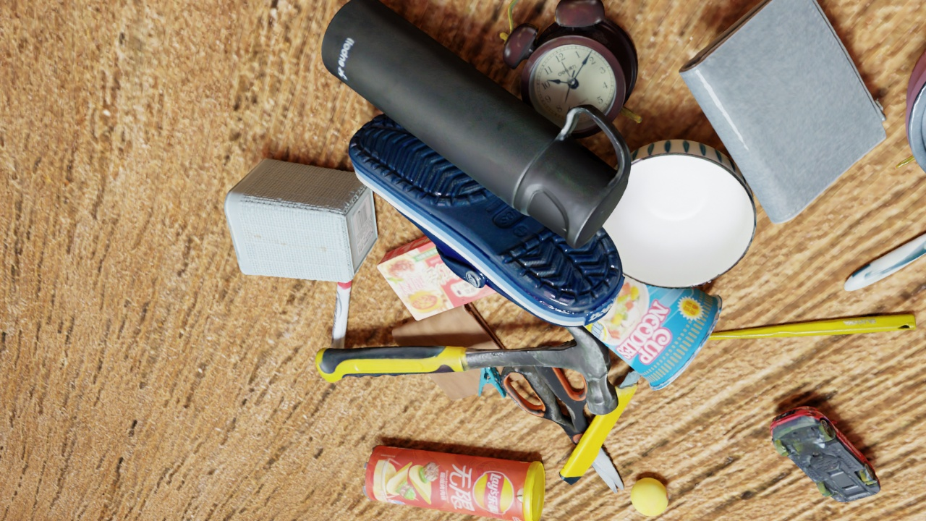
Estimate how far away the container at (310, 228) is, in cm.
62.8
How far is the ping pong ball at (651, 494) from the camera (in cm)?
73.4
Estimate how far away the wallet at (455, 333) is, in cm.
71.4
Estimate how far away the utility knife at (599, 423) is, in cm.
69.7
